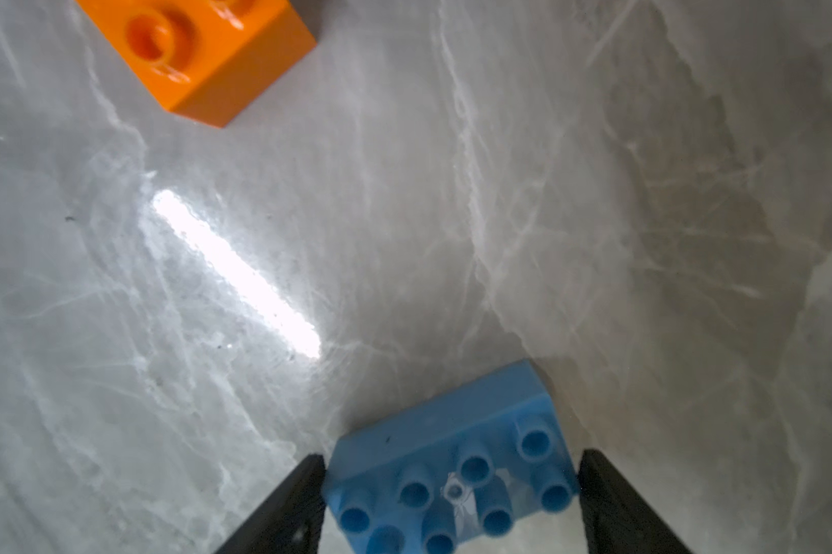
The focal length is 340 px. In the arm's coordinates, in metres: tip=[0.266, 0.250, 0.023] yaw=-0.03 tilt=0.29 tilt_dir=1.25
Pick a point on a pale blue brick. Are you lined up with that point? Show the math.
Pale blue brick: at (451, 481)
Going straight down, the gripper lands at: (447, 474)
Gap right in the picture ≈ 0.001 m
Gap up in the picture ≈ 0.003 m
Picture right, in the arm's axes = (cos(yaw), sin(yaw)) = (cos(-0.03), sin(-0.03)) = (1.000, -0.030)
Picture up, in the arm's axes = (-sin(yaw), cos(yaw)) = (0.030, 1.000)
Move = gap right · picture right + gap up · picture up = 0.001 · (1.000, -0.030) + 0.003 · (0.030, 1.000) = (0.001, 0.003) m
Goal = tip + move = (0.266, 0.250) + (0.001, 0.003) = (0.267, 0.253) m
Length of the move = √(0.001² + 0.003²) = 0.003 m
Lined up (within 0.02 m)? 0.003 < 0.02, so yes
